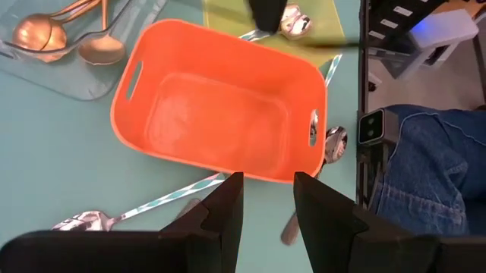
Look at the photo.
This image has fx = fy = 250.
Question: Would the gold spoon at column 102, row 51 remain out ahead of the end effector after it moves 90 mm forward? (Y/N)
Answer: Y

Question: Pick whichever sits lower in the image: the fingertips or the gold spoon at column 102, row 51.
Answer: the fingertips

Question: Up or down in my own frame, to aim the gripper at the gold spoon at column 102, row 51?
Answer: up

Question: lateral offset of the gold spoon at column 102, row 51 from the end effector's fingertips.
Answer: 183 mm to the left

